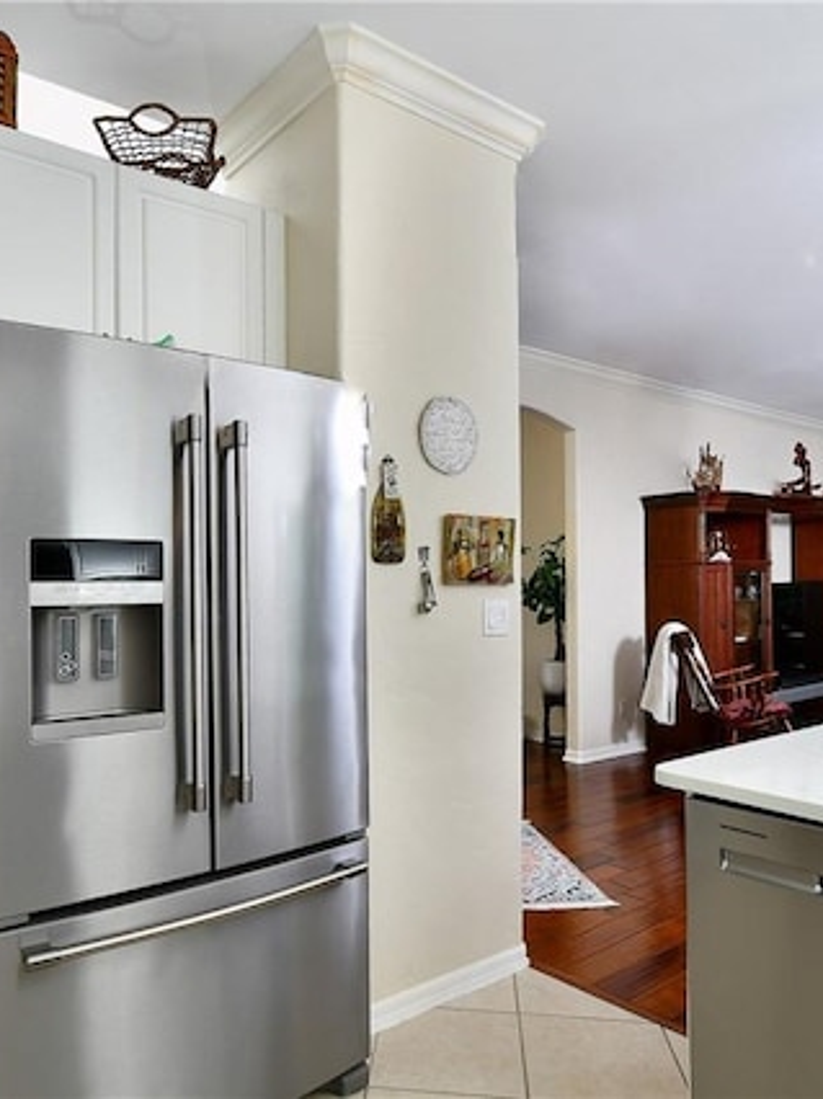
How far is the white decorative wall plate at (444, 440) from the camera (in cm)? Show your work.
Edge pixels: (448, 395), (448, 476)
Real size ≈ 24.0 cm
Size in the image = 476 − 395 = 81 px
Focal length ≈ 820 px
Distance = focal length × real size / size in the image = 820 × 24.0 / 81 = 243.0 cm
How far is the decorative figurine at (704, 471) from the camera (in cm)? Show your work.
Edge pixels: (706, 442), (706, 493)
Real size ≈ 34.4 cm
Size in the image = 493 − 442 = 51 px
Distance = focal length × real size / size in the image = 820 × 34.4 / 51 = 553.1 cm
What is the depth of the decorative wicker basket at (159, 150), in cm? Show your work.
Edge pixels: (92, 120), (226, 159)
Real size ≈ 38.0 cm
Size in the image = √((226 − 92)² + (159 − 120)²) = 140 px
Distance = focal length × real size / size in the image = 820 × 38.0 / 140 = 222.6 cm
